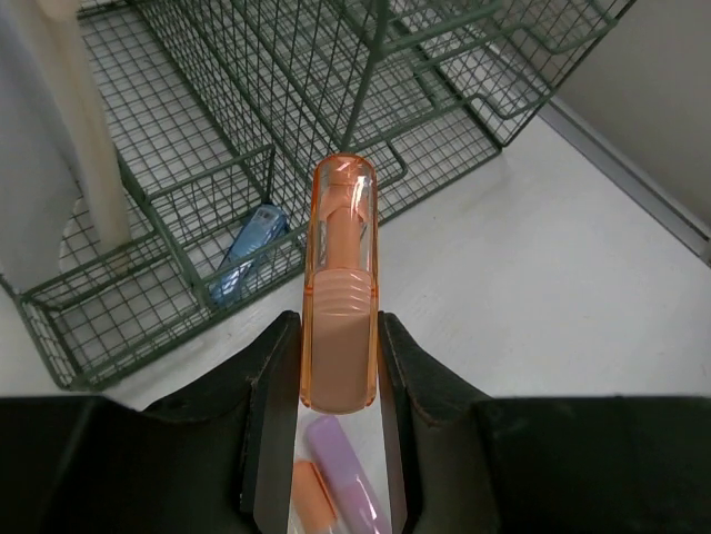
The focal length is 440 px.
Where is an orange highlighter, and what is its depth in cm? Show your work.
Location: (339, 350)
Endpoints: (337, 413), (344, 154)
Apparent size = sqrt((344 - 337)^2 + (413 - 154)^2) = 259 px
True size: about 8.2 cm
Distance from the camera = focal length * true size / apparent size = 440 * 8.2 / 259 = 13.9 cm
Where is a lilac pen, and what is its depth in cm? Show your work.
Location: (334, 455)
Endpoints: (329, 488), (362, 472)
Apparent size = sqrt((362 - 329)^2 + (488 - 472)^2) = 37 px
True size: about 2.3 cm
Distance from the camera = focal length * true size / apparent size = 440 * 2.3 / 37 = 27.4 cm
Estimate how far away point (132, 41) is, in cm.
37.6
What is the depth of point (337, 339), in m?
0.132
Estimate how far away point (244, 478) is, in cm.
6.5
